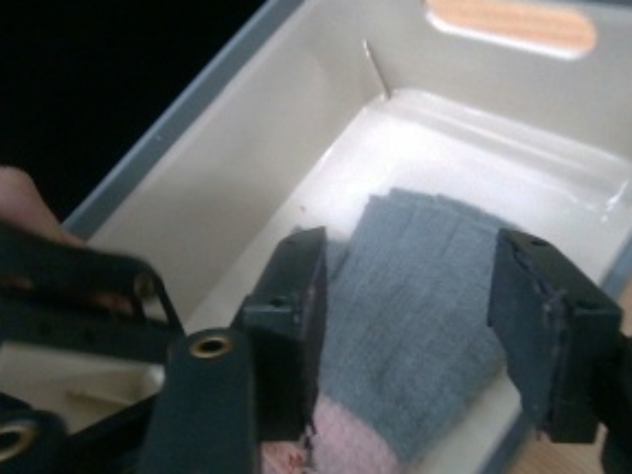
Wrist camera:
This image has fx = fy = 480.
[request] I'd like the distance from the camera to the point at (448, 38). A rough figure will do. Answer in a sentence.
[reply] The scene depth at the point at (448, 38) is 9 in.
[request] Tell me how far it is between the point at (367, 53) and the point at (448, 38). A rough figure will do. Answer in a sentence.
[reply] The actual distance between the point at (367, 53) and the point at (448, 38) is close to 2 in.
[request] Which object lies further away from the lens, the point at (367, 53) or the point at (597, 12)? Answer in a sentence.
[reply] Out of the point at (367, 53) and the point at (597, 12), the one further from the camera is the point at (367, 53).
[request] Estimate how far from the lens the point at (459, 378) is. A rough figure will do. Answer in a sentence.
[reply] The camera sees the point at (459, 378) at a depth of 7 in.
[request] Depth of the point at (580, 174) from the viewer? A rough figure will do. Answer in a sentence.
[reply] The range from the camera to the point at (580, 174) is 8 in.
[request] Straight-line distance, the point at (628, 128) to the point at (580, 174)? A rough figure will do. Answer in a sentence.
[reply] The real-world distance between the point at (628, 128) and the point at (580, 174) is approximately 1 in.
